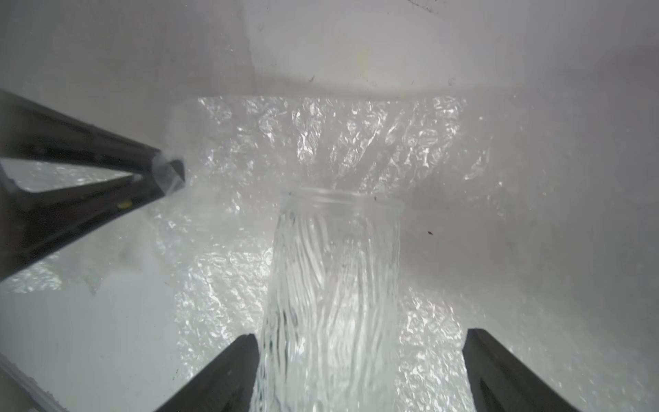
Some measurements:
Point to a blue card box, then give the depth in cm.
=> no blue card box visible
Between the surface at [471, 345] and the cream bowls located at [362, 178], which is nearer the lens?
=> can't see any cream bowls
Depth reading at the wrap located at [338, 142] (cm)? A rough figure will do. Leave out the unit.
=> 15
Compute the depth of the surface at [217, 258] in camera coordinates. Measure in cm. A rough figure will do. Leave out the unit.
=> 17
